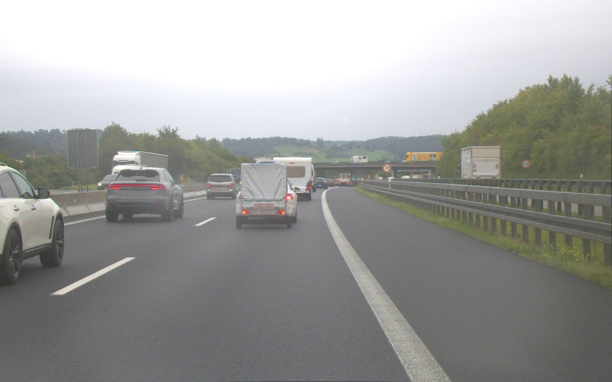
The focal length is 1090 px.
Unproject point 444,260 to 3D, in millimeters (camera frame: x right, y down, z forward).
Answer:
(2490, 1285, 19327)

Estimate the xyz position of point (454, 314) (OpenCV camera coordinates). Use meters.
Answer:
(1.64, 1.38, 11.89)

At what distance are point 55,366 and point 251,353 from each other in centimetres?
163

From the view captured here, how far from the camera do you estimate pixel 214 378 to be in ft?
26.2

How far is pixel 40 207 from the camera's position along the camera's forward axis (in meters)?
15.8

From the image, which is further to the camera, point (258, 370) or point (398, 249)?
point (398, 249)

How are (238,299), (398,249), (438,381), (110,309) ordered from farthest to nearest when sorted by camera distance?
(398,249), (238,299), (110,309), (438,381)

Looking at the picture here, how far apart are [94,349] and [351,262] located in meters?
9.28

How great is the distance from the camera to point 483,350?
9423 mm

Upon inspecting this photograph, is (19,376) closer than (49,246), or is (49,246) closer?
(19,376)

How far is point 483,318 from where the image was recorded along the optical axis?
38.2 ft

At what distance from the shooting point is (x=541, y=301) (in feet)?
42.8

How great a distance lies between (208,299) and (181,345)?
354 centimetres

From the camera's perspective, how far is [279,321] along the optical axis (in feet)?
36.8

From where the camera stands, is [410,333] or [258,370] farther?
[410,333]

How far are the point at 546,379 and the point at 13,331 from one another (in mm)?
5133

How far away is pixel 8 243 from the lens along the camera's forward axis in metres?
14.0

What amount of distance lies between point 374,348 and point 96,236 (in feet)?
55.2

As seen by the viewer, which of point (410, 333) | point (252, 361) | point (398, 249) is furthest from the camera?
point (398, 249)

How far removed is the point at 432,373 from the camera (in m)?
8.35

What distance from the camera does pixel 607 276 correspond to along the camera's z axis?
15.8 meters

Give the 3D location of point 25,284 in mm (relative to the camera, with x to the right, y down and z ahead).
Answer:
(-3707, 1292, 14518)

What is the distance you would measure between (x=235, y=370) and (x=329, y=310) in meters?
3.98
